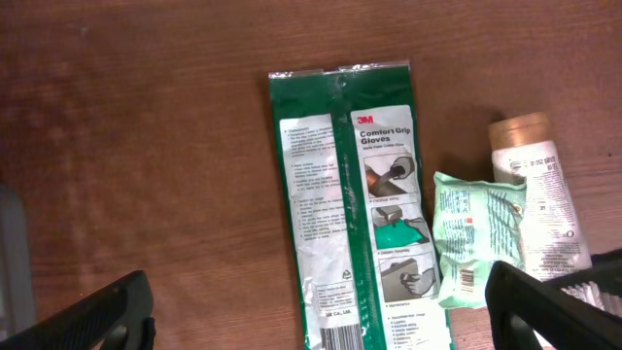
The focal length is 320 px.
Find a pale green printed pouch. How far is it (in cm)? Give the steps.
Location: (480, 205)
Edges: (476, 306), (480, 181)
Apparent size = √((480 − 476)² + (306 − 181)²) = 125 px
True size ≈ 11.2 cm
Distance from the camera = focal length × true size / apparent size = 320 × 11.2 / 125 = 28.7 cm
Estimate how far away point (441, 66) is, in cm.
32.7
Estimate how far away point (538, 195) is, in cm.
27.2
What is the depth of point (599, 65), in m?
0.332
